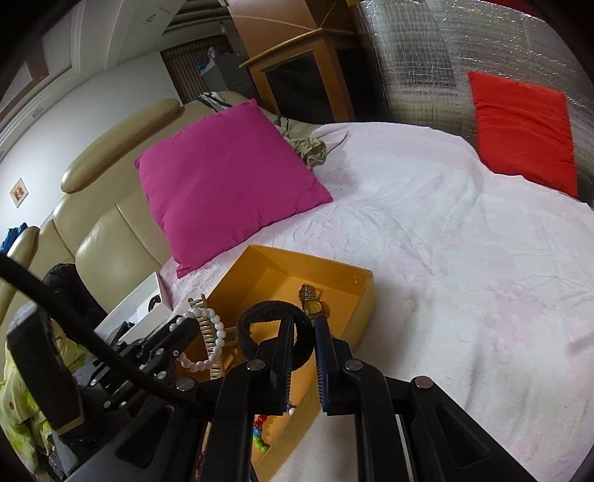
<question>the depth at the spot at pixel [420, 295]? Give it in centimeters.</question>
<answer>26.3 centimeters</answer>
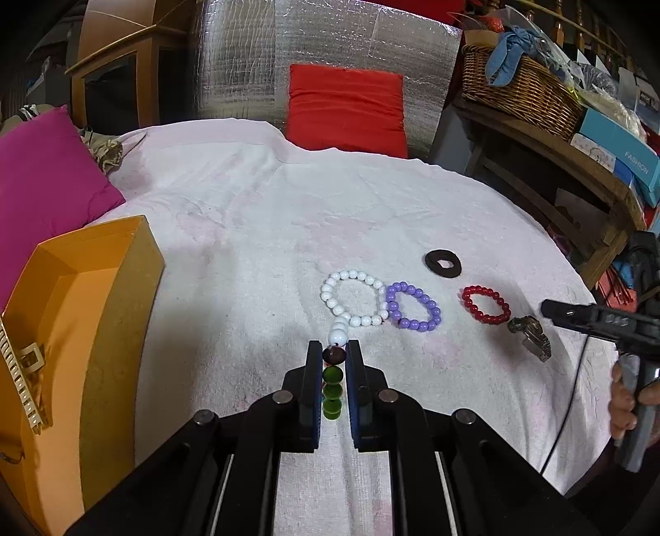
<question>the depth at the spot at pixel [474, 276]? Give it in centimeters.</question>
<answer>27.8 centimeters</answer>
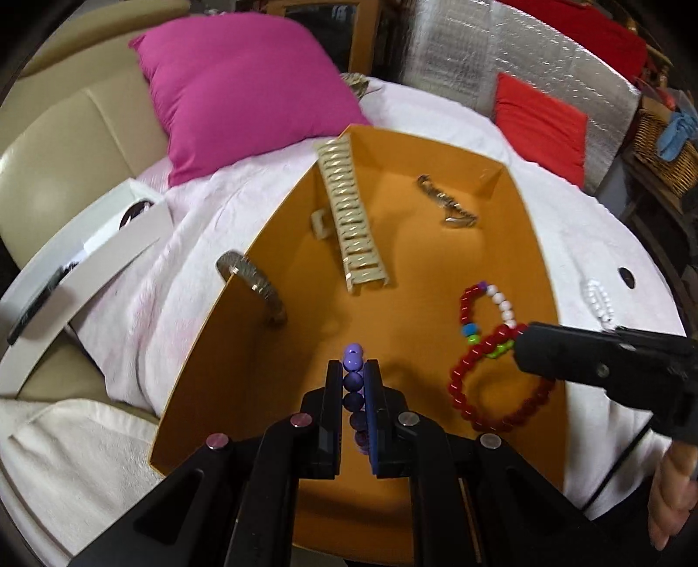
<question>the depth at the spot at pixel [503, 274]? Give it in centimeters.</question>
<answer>22.3 centimeters</answer>
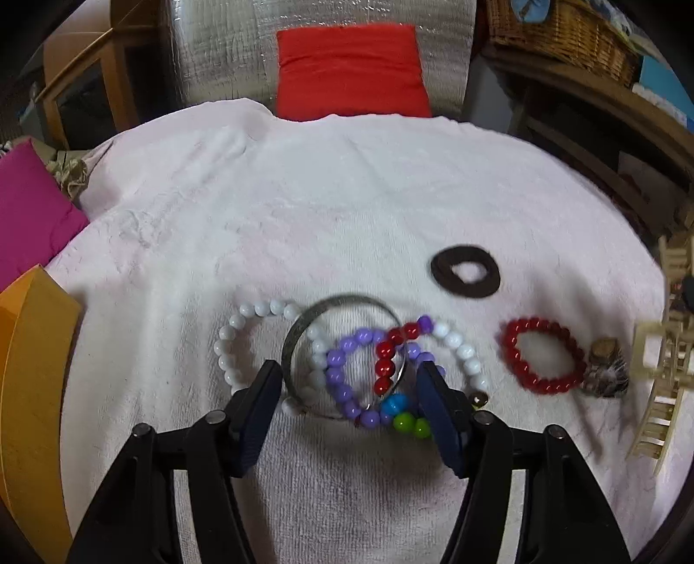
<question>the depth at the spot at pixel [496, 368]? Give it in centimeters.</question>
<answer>12.6 centimeters</answer>
